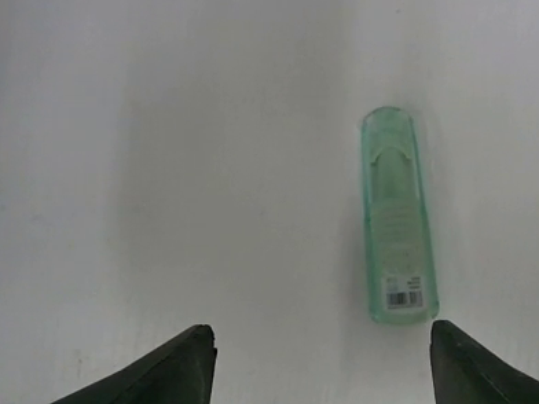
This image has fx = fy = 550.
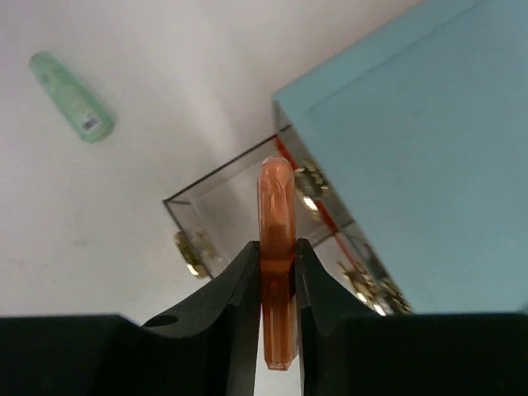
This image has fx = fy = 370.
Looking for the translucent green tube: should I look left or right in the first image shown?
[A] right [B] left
A

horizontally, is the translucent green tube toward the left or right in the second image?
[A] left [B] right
A

